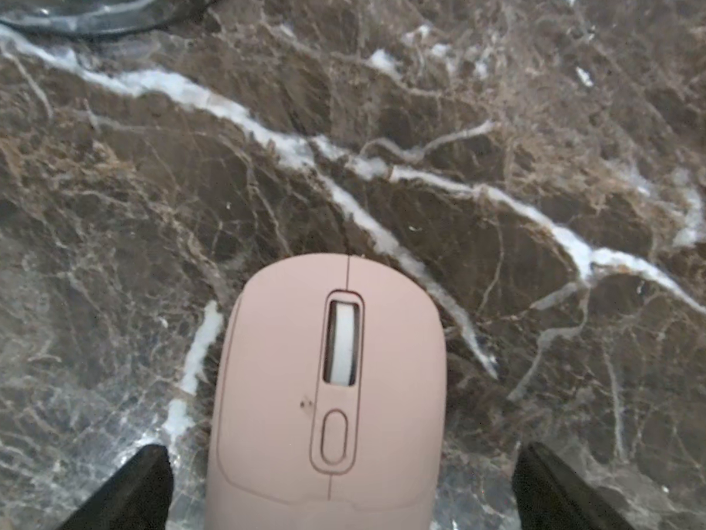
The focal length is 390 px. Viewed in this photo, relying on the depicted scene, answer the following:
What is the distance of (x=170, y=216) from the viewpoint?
4.61 inches

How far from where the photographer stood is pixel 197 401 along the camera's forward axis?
0.118 meters

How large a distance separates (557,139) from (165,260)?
0.430 feet

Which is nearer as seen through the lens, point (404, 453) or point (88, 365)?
point (404, 453)

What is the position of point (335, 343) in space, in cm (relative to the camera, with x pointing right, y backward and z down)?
(-0.5, -9.8, 1.8)

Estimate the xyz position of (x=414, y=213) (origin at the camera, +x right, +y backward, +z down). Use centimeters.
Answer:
(1.9, -12.6, -1.6)

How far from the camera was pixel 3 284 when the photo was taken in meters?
0.111

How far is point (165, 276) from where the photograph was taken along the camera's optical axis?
117mm

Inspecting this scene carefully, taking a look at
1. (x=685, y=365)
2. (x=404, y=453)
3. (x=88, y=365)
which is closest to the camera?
(x=404, y=453)

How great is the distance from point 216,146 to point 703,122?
0.542 ft

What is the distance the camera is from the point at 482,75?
0.129 m

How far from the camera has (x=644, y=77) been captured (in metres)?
0.136

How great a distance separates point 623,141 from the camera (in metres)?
0.135

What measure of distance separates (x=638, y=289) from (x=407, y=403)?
0.094 m

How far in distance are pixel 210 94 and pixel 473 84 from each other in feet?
0.279

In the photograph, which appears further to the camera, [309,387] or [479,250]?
[479,250]

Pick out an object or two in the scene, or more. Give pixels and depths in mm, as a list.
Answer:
- pale pink mouse (331, 410): 93 mm

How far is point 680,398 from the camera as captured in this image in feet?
0.446
